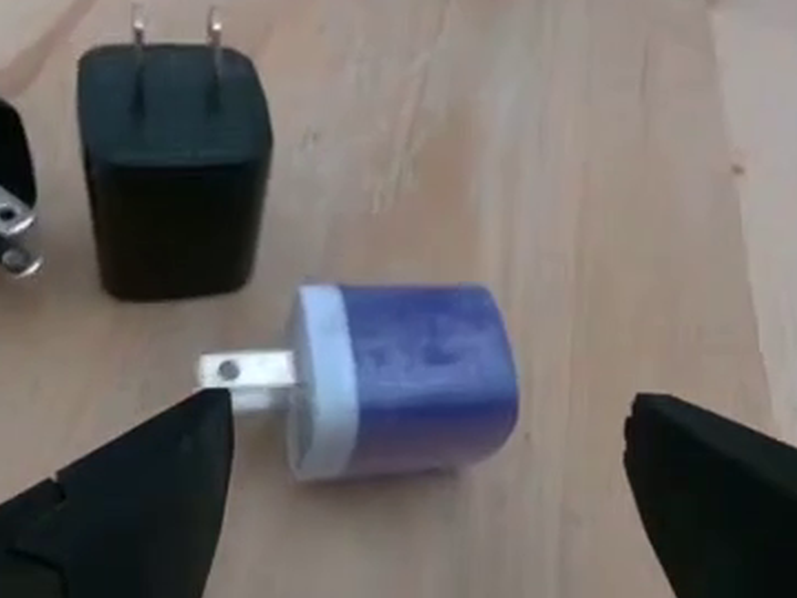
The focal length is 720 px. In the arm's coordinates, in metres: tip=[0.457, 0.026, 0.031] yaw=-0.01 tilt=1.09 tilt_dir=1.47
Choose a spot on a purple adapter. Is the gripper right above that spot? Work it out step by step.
Purple adapter: at (401, 382)
Where the gripper would land: (412, 439)
Gap right in the picture ≈ -0.002 m
Gap up in the picture ≈ 0.006 m
Picture right, in the arm's axes = (cos(yaw), sin(yaw)) = (cos(-0.01), sin(-0.01)) = (1.000, -0.010)
Picture up, in the arm's axes = (-sin(yaw), cos(yaw)) = (0.010, 1.000)
Move = gap right · picture right + gap up · picture up = -0.002 · (1.000, -0.010) + 0.006 · (0.010, 1.000) = (-0.002, 0.006) m
Goal = tip + move = (0.457, 0.026) + (-0.002, 0.006) = (0.455, 0.032) m
Length of the move = √((-0.002)² + 0.006²) = 0.006 m
Lined up (within 0.02 m)? 0.006 < 0.02, so yes
